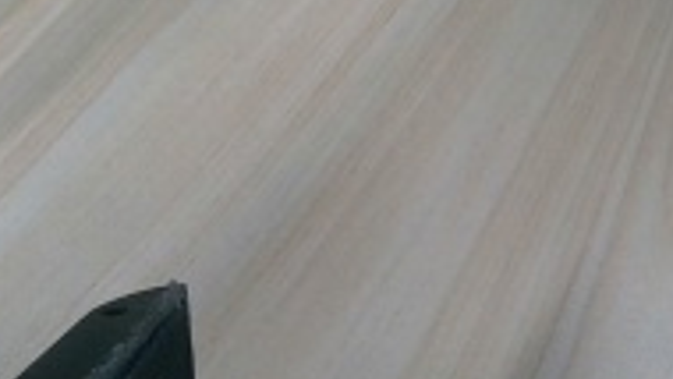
1. Camera-to-surface at (550, 267) range, in mm? Tell me briefly.
Around 154 millimeters.
2. Let me know the depth of the surface at (518, 157). (Unit: mm) Tell me briefly.
Around 168 millimeters.
3. For this image, is the surface at (625, 108) less than 360 millimeters away from the camera? Yes or no?
Yes.
4. Which is at less depth: the surface at (100, 26) or the surface at (143, 263)? Tell me briefly.
Going with the surface at (143, 263).
5. Give me the depth of the surface at (146, 79). (Unit: mm) Answer in a sentence.
Its depth is about 172 millimeters.
